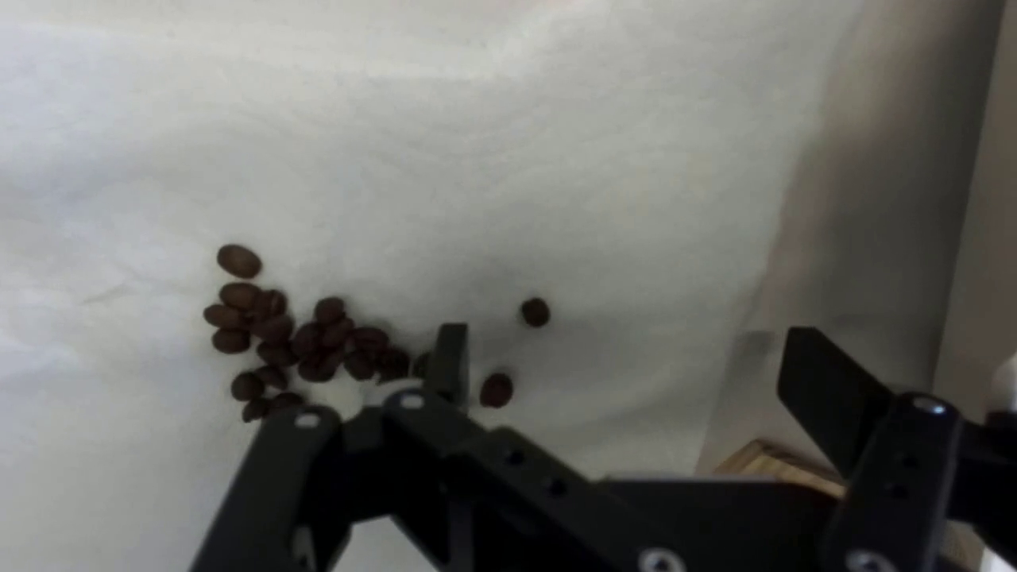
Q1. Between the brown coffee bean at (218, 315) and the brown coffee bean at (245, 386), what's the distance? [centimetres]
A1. 2.2 cm

